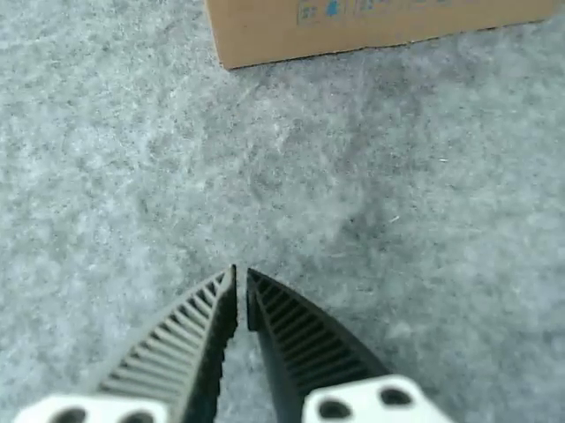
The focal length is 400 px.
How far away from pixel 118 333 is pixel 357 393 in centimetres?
10.4

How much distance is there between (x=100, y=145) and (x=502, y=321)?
0.540 feet

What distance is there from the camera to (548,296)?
13.9 cm

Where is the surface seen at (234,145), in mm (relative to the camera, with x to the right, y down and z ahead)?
(-19, -27, 156)

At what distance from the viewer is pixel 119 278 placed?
0.495ft

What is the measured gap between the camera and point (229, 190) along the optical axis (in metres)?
0.15

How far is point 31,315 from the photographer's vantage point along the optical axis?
151mm

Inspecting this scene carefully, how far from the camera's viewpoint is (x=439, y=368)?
0.451 feet

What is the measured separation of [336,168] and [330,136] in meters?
0.01

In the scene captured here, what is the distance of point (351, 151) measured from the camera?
15.2 cm

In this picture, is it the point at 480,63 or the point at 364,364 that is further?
the point at 480,63

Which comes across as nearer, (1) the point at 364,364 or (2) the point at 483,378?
(1) the point at 364,364

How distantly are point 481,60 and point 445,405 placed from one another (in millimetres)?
127

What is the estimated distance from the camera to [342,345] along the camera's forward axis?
0.305ft

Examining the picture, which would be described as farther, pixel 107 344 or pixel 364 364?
pixel 107 344

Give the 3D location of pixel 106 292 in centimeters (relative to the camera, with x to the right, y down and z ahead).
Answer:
(-6.6, 2.9, 15.0)

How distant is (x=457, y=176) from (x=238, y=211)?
8.2 centimetres

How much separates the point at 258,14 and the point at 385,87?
0.179 ft

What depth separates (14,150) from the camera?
0.17 m

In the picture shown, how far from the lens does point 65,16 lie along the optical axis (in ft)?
0.57

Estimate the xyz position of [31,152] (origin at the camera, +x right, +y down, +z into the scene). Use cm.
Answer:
(-10.2, -2.6, 16.4)
